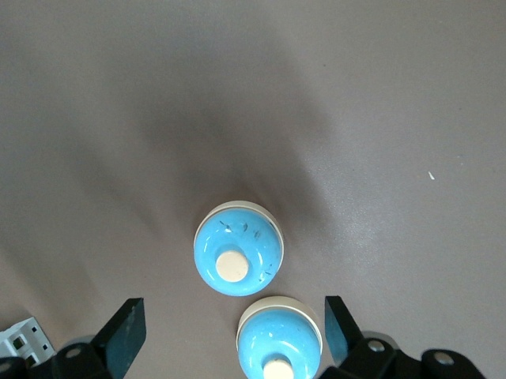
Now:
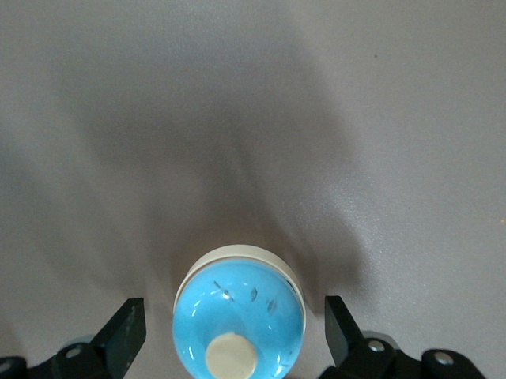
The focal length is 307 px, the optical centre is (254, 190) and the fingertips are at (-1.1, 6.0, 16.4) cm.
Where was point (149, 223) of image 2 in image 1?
[176, 188]
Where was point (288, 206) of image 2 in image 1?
[273, 173]
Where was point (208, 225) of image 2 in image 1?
[216, 187]
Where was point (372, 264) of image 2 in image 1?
[331, 209]
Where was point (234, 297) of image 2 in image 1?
[233, 229]
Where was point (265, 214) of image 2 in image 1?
[255, 178]
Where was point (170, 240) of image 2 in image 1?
[190, 199]
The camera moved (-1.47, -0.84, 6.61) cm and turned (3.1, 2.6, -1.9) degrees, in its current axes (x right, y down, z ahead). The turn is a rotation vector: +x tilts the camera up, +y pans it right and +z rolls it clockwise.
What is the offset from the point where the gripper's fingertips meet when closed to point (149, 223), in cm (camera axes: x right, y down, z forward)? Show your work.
In image 1: (176, 188)
Lens distortion: small
With the camera's turn undone = (176, 188) rotated by (-3.1, -2.6, 1.9) degrees = (161, 202)
Parallax in y = 202 - 223 = -21 px
Pixels from centre = 202 - 190 = 12 px
Depth = (focal length * move down - pixels from centre * move ahead) / parallax = (307 * (-0.84) - 12 * 6.61) / (-21) = (-257.88 - 79.32) / (-21) = -337.2 / (-21) = 16.1 cm
Right of the camera = (x - centre x) * depth / focal length = (149 - 254) * 16.1 / 307 = -5.5 cm
Down from the camera = (y - centre y) * depth / focal length = (223 - 190) * 16.1 / 307 = 1.7 cm
Offset = (right, down, depth) - fingertips = (-5.5, 1.7, 16.1) - (-1.1, 6.0, 16.4) = (-4.4, -4.3, -0.3) cm
Between the fingers? no
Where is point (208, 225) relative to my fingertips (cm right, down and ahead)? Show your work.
In image 1: (216, 187)
Lens distortion: small
With the camera's turn undone = (216, 187) rotated by (-3.1, -2.6, 1.9) degrees = (202, 202)
Parallax in y = 202 - 225 = -23 px
Pixels from centre = 202 - 190 = 12 px
Depth = (focal length * move down - pixels from centre * move ahead) / parallax = (307 * (-0.84) - 12 * 6.61) / (-23) = (-257.88 - 79.32) / (-23) = -337.2 / (-23) = 14.7 cm
Right of the camera = (x - centre x) * depth / focal length = (208 - 254) * 14.7 / 307 = -2.2 cm
Down from the camera = (y - centre y) * depth / focal length = (225 - 190) * 14.7 / 307 = 1.7 cm
Offset = (right, down, depth) - fingertips = (-2.2, 1.7, 14.7) - (-1.1, 6.0, 16.4) = (-1.1, -4.3, -1.7) cm
Between the fingers? no
